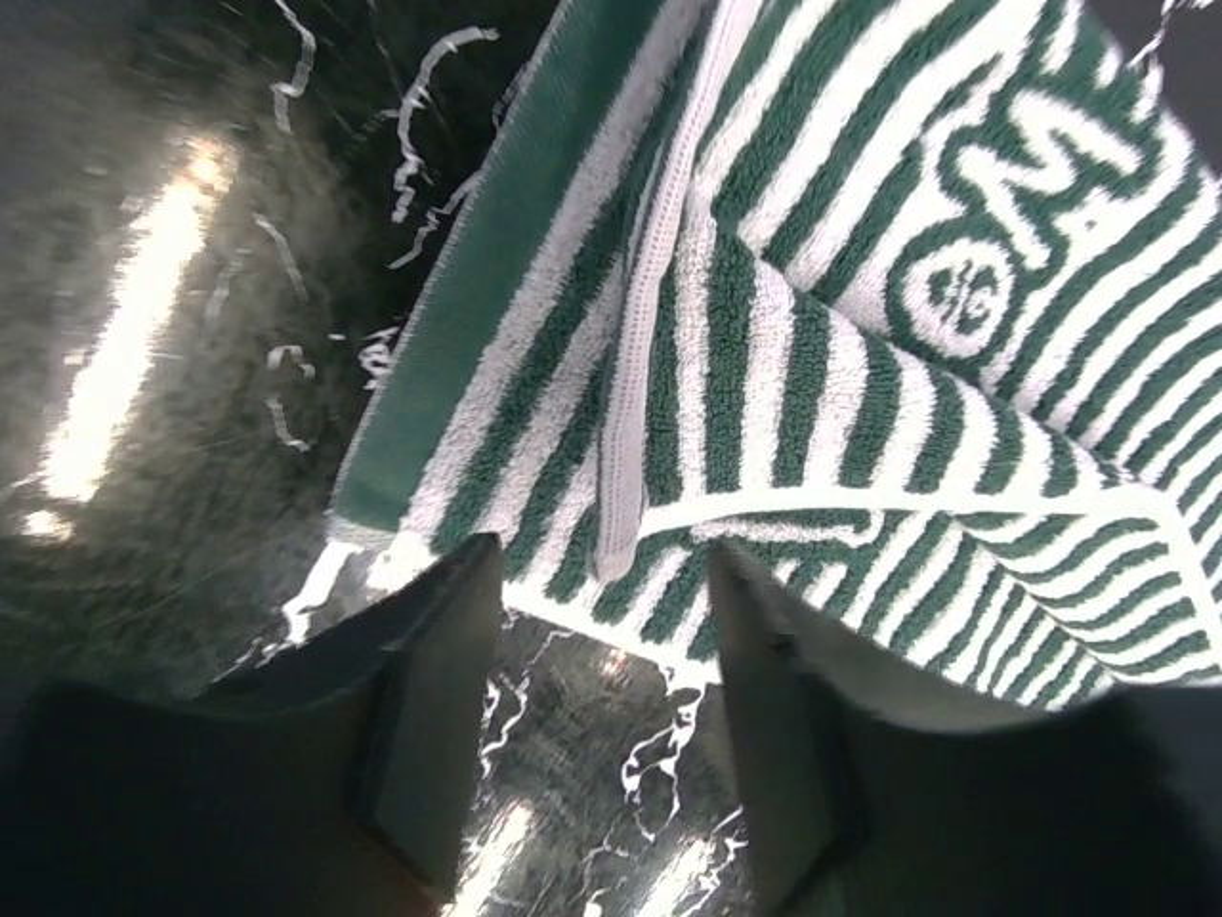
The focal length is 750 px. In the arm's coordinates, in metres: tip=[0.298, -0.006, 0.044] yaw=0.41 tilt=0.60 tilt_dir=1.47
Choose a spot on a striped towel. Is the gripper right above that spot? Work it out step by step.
Striped towel: pixel (837, 287)
Where the gripper would land: (562, 500)
Error right in the picture ≈ 0.065 m
Error up in the picture ≈ 0.050 m
Picture right, in the arm's axes = (cos(yaw), sin(yaw)) = (cos(0.41), sin(0.41)) = (0.917, 0.399)
Picture up, in the arm's axes = (-sin(yaw), cos(yaw)) = (-0.399, 0.917)
Move = error right × picture right + error up × picture up = 0.065 × (0.917, 0.399) + 0.050 × (-0.399, 0.917) = (0.040, 0.072) m
New position = tip + move = (0.298, -0.006) + (0.040, 0.072) = (0.338, 0.066) m
Length of the move = √(0.040² + 0.072²) = 0.082 m
Lined up (within 0.02 m)? 0.082 ≥ 0.02, so no
